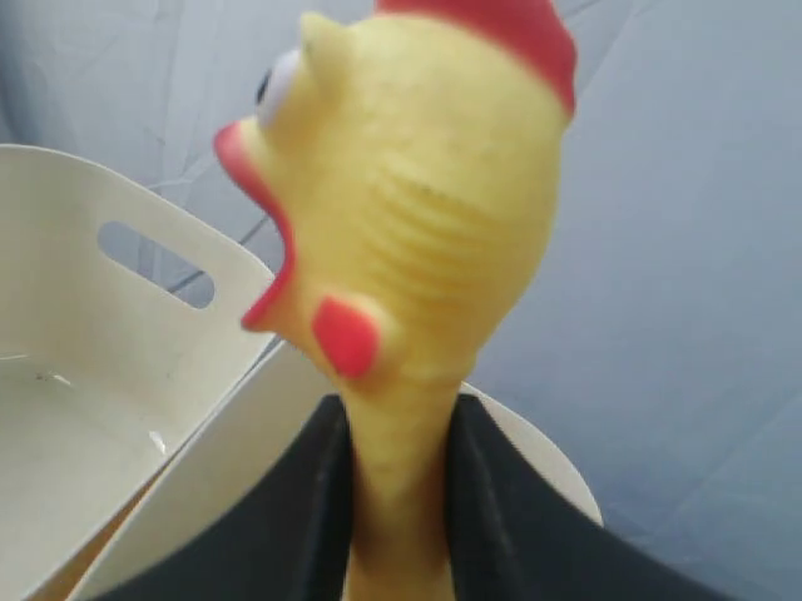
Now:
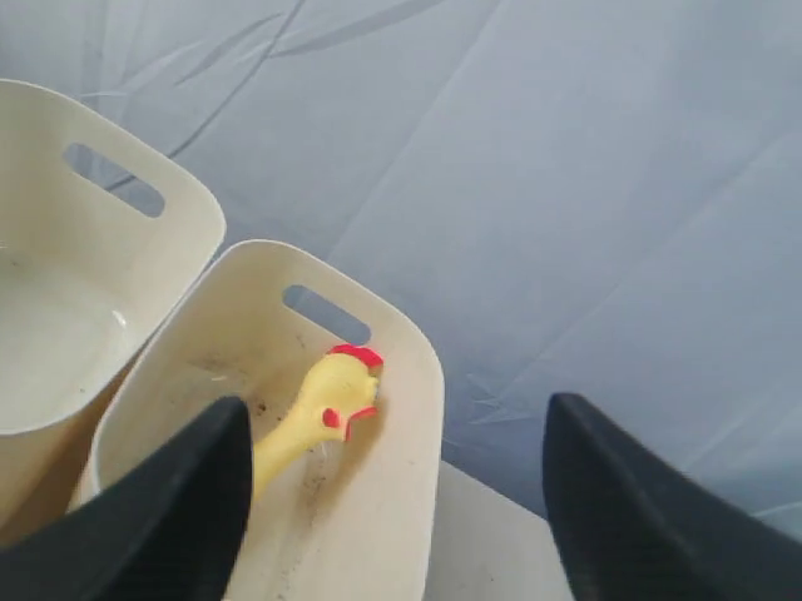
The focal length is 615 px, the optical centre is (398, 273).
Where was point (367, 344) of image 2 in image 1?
hidden
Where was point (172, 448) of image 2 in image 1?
on the gripper
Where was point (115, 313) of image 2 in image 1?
[152, 433]
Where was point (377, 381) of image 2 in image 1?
hidden
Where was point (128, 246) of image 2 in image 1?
[169, 345]
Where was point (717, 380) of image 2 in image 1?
out of view
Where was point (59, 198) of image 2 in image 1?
[91, 289]
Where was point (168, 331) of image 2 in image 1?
[187, 456]
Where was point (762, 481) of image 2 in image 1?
out of view
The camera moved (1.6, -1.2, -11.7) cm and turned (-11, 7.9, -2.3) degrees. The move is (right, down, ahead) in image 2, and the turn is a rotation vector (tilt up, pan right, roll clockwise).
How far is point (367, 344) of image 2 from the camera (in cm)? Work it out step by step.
In image 1: hidden, so can't triangulate
Depth by eye ≈ 48.3 cm
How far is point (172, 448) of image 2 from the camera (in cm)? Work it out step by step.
In image 1: it moves with the camera, so can't triangulate
Depth by eye ≈ 9.5 cm
